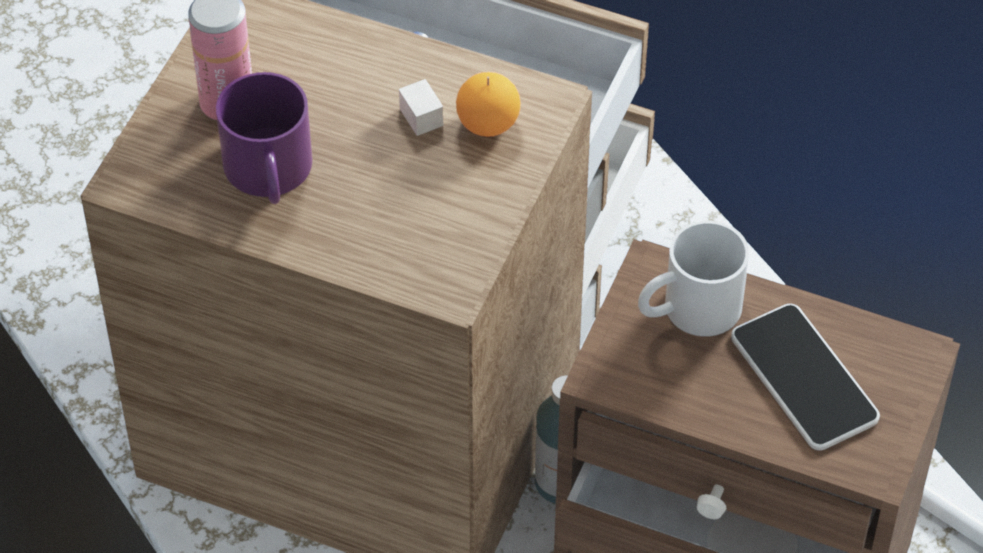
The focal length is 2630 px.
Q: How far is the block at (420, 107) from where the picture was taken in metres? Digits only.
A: 2.50
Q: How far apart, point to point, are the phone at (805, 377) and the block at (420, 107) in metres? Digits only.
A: 0.44
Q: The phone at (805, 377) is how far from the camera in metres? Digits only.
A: 2.48
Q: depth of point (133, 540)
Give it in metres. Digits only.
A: 3.85
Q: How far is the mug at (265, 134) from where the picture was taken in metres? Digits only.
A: 2.52
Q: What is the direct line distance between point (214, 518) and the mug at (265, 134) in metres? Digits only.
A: 0.51
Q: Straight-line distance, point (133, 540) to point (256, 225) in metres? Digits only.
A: 1.49
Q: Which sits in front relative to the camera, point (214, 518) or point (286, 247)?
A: point (286, 247)
